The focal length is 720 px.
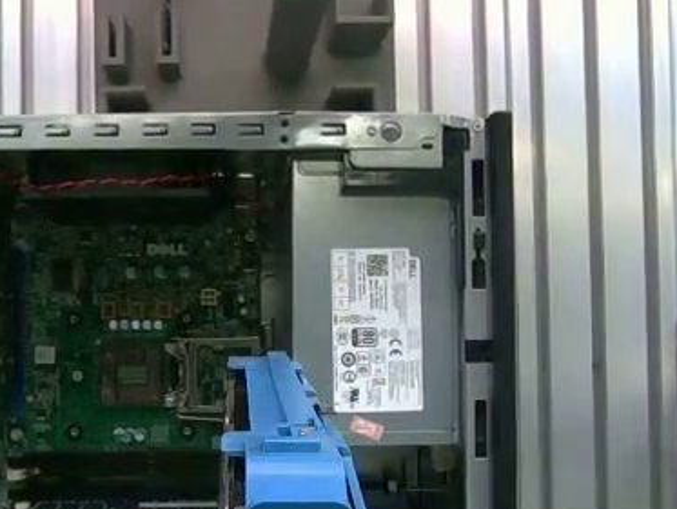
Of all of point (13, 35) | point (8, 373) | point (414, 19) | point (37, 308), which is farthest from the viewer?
point (414, 19)

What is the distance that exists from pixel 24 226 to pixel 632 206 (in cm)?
42.4

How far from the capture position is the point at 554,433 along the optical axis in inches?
20.54

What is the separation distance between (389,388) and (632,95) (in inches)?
12.95

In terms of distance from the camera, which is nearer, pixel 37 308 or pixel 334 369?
pixel 334 369

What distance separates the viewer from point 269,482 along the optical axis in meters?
0.12

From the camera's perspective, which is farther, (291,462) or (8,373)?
(8,373)

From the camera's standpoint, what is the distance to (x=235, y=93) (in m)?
0.50

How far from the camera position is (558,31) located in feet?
1.81

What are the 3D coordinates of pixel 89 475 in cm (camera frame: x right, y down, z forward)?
(-16.1, 14.3, 44.3)

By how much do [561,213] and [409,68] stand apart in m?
0.15

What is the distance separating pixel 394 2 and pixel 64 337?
0.33m

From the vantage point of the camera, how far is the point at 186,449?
0.46m

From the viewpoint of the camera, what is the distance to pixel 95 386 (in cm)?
45.7

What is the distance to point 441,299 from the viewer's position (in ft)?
1.16

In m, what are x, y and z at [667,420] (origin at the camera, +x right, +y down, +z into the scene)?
(0.231, 0.118, 0.534)

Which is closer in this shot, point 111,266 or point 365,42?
point 111,266

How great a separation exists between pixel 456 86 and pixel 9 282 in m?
0.33

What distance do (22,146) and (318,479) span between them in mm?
256

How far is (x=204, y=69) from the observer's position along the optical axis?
50.1 cm

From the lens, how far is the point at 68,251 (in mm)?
463

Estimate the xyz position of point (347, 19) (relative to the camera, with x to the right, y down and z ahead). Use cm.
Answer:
(0.4, -15.0, 47.9)

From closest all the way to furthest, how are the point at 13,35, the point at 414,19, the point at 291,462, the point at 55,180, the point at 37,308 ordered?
1. the point at 291,462
2. the point at 55,180
3. the point at 37,308
4. the point at 13,35
5. the point at 414,19
